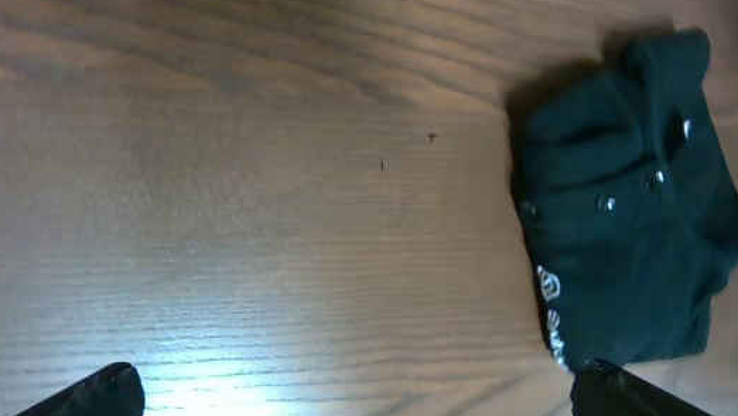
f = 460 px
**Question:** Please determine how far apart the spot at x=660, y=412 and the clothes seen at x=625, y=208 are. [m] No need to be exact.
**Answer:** 0.24 metres

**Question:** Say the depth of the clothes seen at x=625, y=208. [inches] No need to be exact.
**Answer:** 11 inches

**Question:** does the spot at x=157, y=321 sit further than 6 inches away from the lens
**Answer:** Yes

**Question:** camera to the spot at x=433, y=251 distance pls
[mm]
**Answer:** 290 millimetres

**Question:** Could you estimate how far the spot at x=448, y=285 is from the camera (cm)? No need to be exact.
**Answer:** 29 centimetres

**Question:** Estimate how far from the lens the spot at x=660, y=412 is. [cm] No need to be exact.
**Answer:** 7 centimetres

